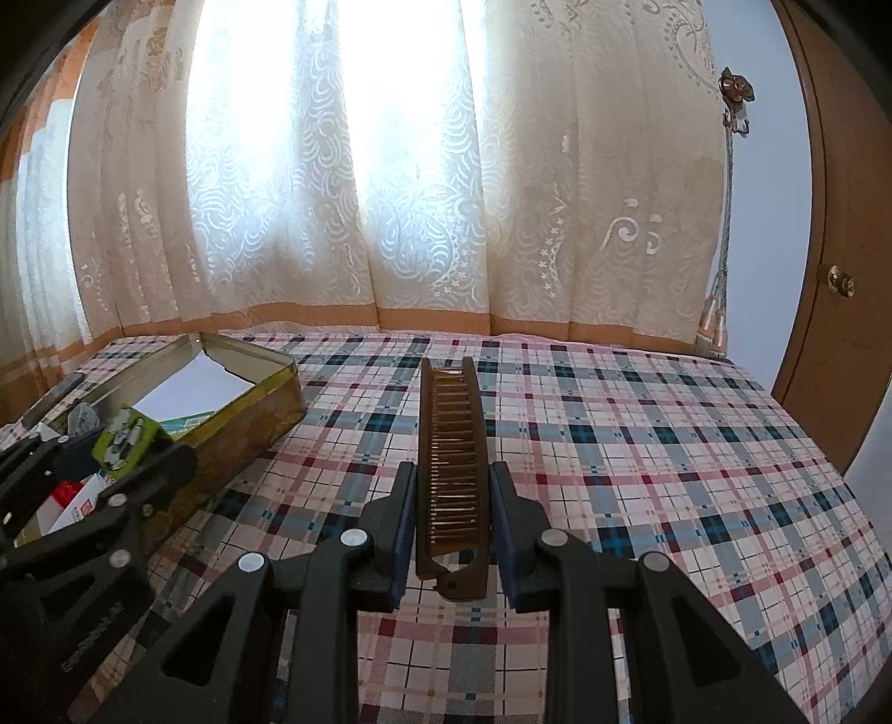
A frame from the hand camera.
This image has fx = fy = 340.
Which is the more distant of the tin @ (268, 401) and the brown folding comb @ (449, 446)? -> the tin
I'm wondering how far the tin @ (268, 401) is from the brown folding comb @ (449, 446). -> around 18 centimeters
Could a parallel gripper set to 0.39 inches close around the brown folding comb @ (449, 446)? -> no
